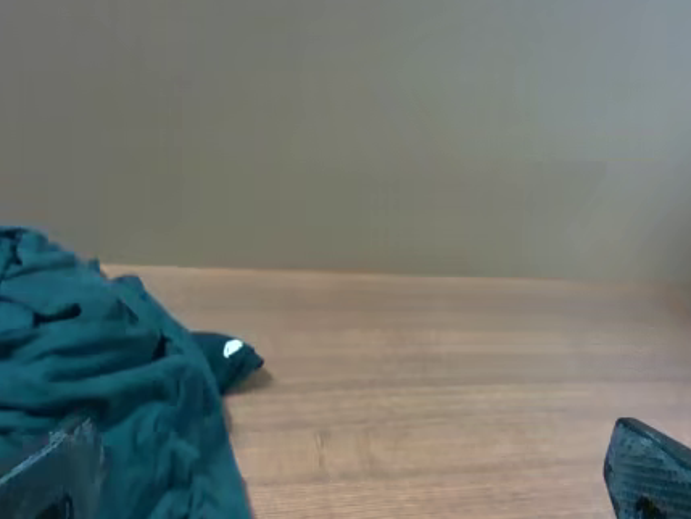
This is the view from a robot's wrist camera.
depth to pixel (513, 28) = 57.0 centimeters.
pixel (514, 469) observed depth = 38.7 centimeters.
distance from camera to pixel (435, 87) = 58.6 centimeters.
measured distance pixel (393, 490) to pixel (514, 469) = 9.8 centimeters.
measured depth of pixel (157, 323) = 41.8 centimeters.
real distance pixel (513, 28) to pixel (157, 323) = 47.8 centimeters.
pixel (111, 136)/pixel (393, 490) farther from lens = Pixel (111, 136).
pixel (400, 458) z-depth = 38.6 centimeters.
